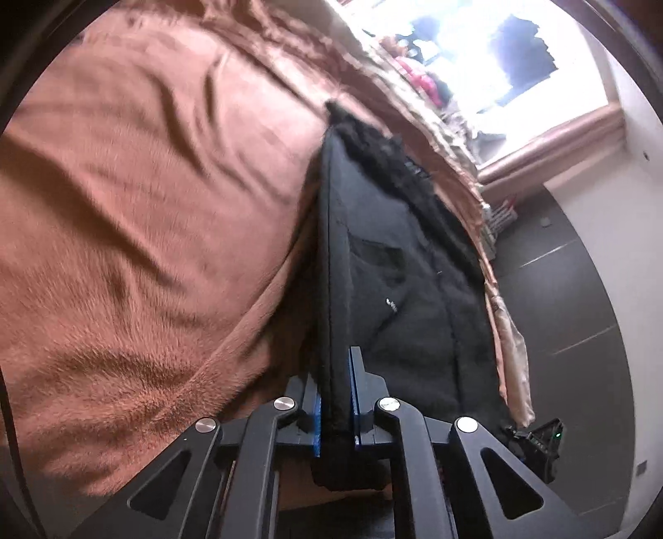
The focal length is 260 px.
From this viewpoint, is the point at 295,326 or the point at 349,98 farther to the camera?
the point at 349,98

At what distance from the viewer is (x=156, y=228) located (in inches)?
4.39

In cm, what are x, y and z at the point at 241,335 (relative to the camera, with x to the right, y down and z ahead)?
(-4.8, 2.5, 12.6)

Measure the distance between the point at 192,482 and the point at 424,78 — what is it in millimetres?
2014

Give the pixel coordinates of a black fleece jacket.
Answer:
(406, 282)

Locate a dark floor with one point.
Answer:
(580, 299)

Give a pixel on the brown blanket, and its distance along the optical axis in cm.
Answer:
(137, 216), 10.4 cm

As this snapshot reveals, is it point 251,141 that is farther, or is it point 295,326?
point 251,141

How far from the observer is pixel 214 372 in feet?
0.357

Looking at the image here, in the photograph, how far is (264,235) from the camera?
171 mm

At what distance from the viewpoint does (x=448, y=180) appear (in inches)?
32.95

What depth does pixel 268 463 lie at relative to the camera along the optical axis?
5.0 cm

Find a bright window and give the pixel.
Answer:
(477, 54)

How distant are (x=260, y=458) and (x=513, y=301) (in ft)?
6.372

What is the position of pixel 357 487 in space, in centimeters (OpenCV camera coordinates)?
(0.9, 7.4, 7.3)

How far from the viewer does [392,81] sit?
31.84 inches

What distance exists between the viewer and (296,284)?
17.0 cm

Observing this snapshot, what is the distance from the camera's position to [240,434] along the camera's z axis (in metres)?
0.064

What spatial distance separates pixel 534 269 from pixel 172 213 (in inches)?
80.13

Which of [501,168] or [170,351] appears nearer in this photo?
[170,351]

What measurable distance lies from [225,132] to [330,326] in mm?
196
